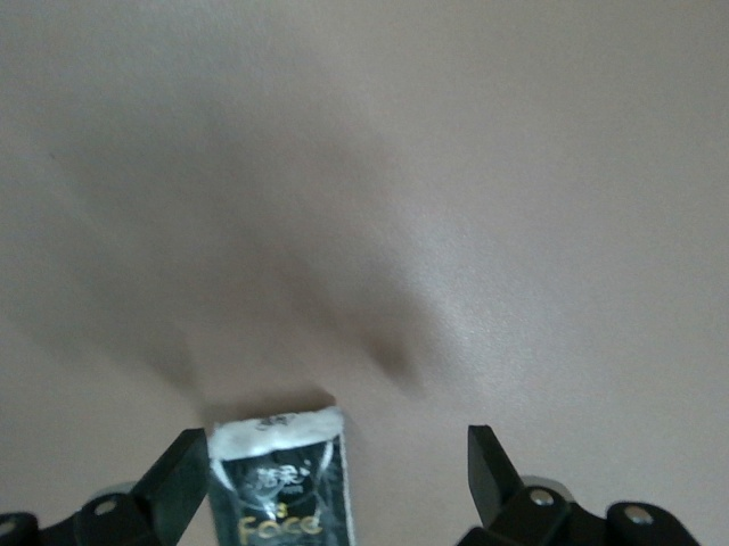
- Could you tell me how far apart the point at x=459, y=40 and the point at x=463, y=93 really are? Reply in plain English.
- Roughly 2.0 cm.
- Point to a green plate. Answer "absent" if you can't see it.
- absent
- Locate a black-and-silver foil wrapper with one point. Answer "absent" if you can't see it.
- x=281, y=478
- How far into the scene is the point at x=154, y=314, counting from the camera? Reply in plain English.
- Depth: 18.0 cm.
